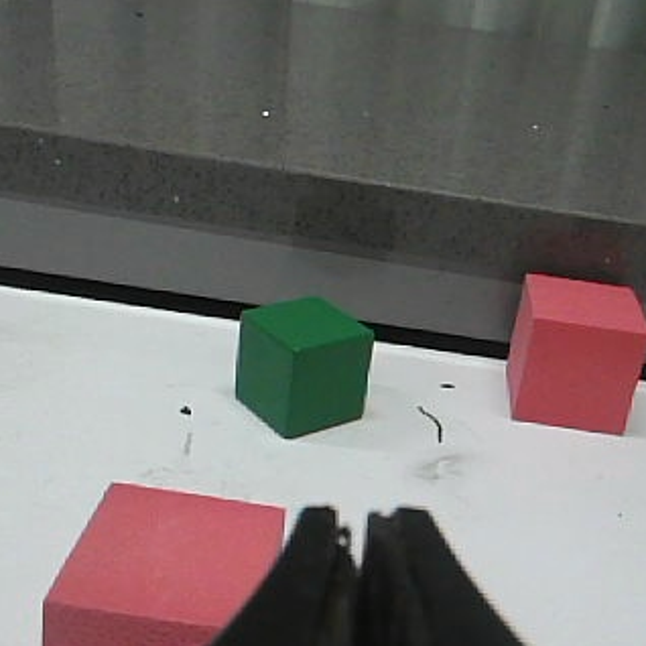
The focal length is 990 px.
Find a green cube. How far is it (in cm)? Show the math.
Location: (303, 366)
Edge pixels: (305, 297), (305, 433)
Apparent size = 433 - 297 = 136 px
True size ≈ 6.9 cm
Distance from the camera = focal length · true size / apparent size = 990 · 6.9 / 136 = 50.2 cm
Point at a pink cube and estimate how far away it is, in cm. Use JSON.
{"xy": [157, 610], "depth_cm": 27.4}
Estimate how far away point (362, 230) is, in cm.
56.2
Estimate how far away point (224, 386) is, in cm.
51.5
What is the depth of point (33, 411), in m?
0.470
